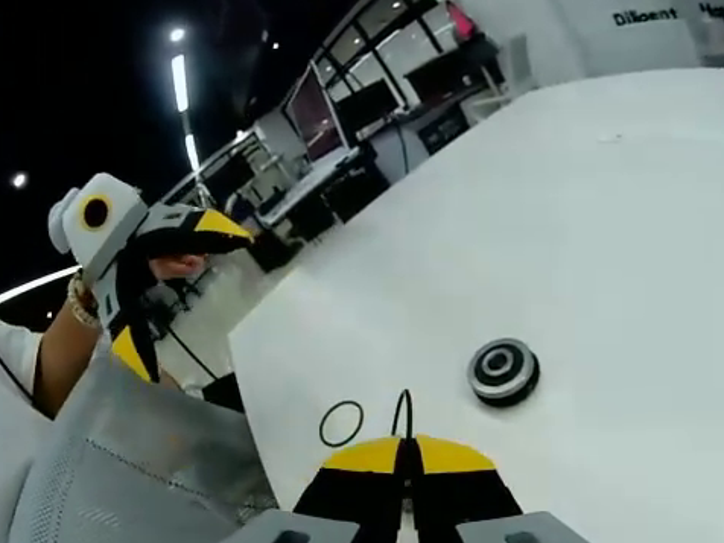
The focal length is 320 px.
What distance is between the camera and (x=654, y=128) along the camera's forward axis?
0.282m

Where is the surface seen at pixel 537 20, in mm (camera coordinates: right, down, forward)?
(998, -1572, 1301)

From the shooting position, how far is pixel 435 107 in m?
1.995

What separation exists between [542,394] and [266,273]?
154.05 inches

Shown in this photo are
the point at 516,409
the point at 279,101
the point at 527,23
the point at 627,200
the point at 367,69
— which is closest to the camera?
the point at 516,409

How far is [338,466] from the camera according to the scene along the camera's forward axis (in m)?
0.077

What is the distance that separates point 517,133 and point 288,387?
0.607m

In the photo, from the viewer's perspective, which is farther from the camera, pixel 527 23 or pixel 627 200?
pixel 527 23

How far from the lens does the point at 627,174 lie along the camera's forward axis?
0.255m

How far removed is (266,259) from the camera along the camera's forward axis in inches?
149.74

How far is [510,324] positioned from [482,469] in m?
0.161

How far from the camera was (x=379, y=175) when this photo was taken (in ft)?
2.802

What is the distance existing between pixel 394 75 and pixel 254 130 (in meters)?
2.673

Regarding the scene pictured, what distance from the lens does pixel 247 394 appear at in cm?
36.2

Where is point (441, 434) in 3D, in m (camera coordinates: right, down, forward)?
(0.047, 0.102, 0.178)

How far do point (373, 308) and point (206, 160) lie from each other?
18.592 ft

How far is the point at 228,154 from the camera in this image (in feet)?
16.350

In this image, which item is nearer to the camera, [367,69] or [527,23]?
[527,23]

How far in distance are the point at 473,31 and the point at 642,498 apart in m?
2.607

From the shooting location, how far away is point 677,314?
124 mm

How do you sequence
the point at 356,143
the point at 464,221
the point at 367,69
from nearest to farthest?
the point at 464,221, the point at 356,143, the point at 367,69

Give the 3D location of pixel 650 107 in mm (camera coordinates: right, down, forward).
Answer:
(489, -300, 335)

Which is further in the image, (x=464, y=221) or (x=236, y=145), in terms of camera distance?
(x=236, y=145)
